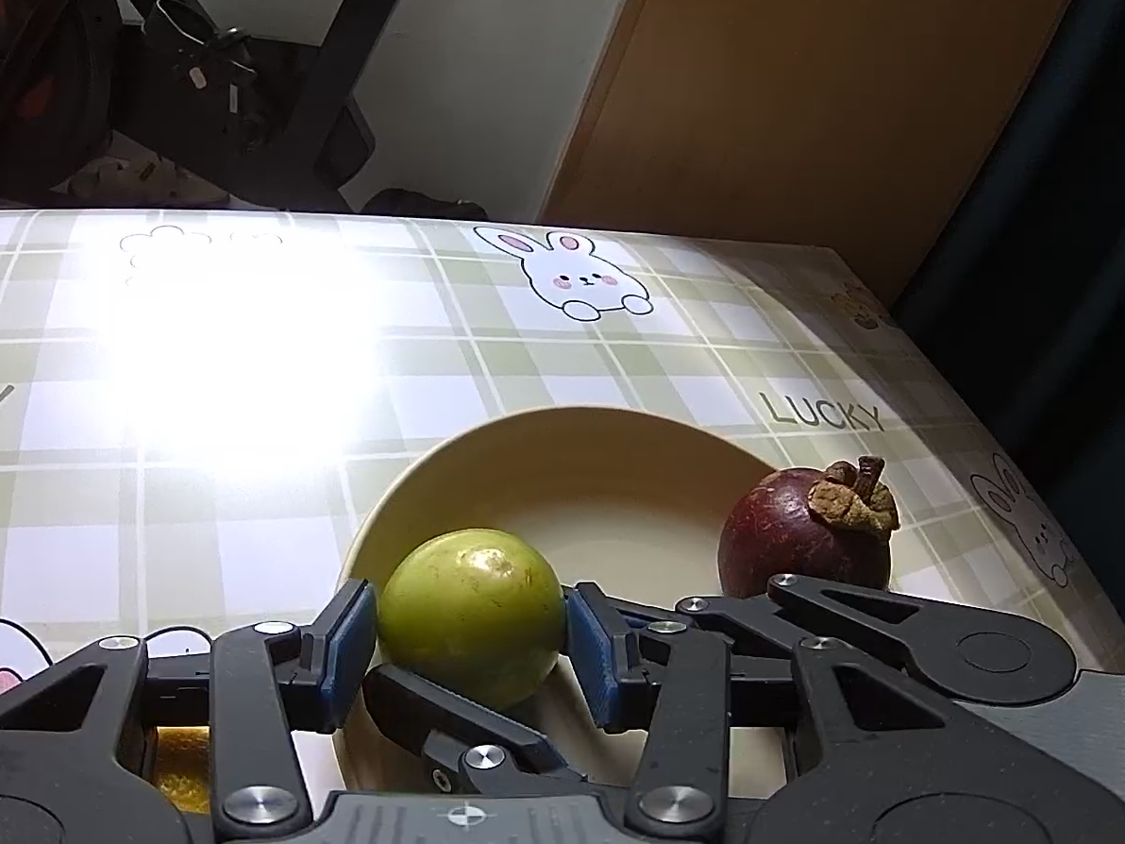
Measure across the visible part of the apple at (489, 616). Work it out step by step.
Real size ≈ 4.1 cm
Edge pixels: (393, 570), (558, 649)
Size in pixels = √((558 - 393)² + (649 - 570)²) = 183 px
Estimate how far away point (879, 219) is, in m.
0.49
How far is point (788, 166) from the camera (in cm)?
48.2
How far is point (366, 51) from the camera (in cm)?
76.9
